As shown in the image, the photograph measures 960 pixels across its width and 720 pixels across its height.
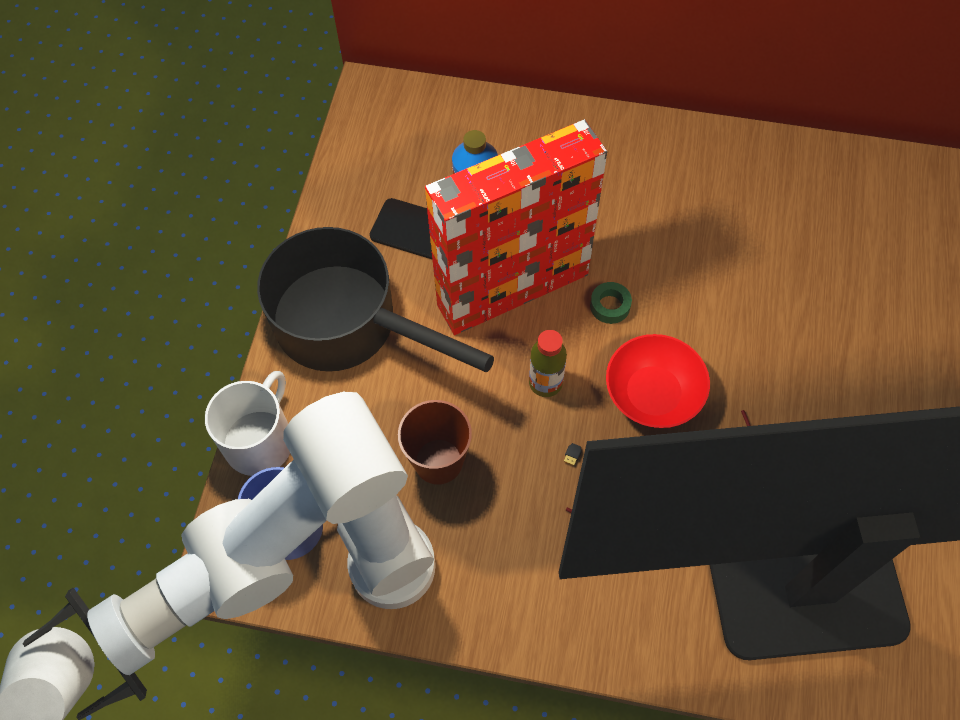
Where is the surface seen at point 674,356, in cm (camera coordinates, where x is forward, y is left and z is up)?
(134.8, -25.7, 0.5)

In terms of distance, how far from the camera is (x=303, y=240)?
1.363 m

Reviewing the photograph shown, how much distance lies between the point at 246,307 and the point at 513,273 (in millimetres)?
1264

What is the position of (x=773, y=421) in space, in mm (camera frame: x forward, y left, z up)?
(1324, -381, -80)

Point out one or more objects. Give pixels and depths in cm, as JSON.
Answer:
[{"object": "monitor", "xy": [773, 512], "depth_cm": 93.9}, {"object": "box", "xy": [515, 225], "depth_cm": 121.8}]

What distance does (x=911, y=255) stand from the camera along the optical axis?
143.2 centimetres

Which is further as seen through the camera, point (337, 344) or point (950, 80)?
point (950, 80)

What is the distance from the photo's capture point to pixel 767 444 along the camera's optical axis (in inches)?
30.47

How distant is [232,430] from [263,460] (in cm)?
8.8

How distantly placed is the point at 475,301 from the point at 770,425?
629 mm

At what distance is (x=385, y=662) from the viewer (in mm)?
2060

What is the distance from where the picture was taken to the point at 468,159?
4.518 ft

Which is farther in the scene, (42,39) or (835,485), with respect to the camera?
(42,39)

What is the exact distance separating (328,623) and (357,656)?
0.899m

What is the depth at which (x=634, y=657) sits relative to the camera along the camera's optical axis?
3.917ft

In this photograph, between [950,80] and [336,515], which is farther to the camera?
[950,80]

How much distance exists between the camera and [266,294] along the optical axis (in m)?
1.350

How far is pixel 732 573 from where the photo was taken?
1226 millimetres
